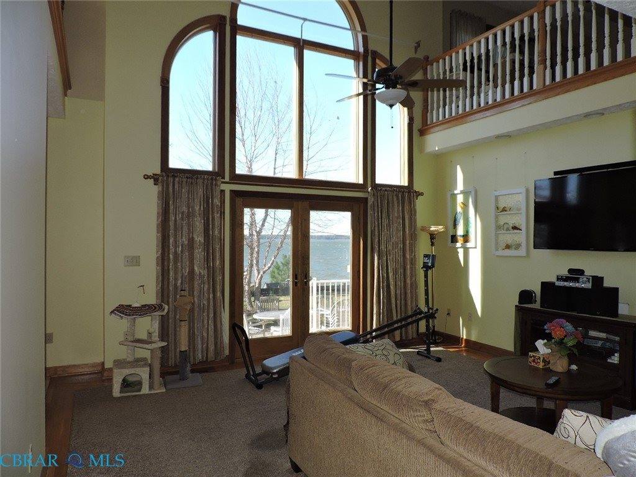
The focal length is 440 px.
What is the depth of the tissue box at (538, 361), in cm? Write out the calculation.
Edges: (527, 360), (549, 360)
Real span ≈ 18.2 cm
Span in the image = 549 - 527 = 22 px
Distance from the camera = focal length * real span / span in the image = 440 * 18.2 / 22 = 364.0 cm
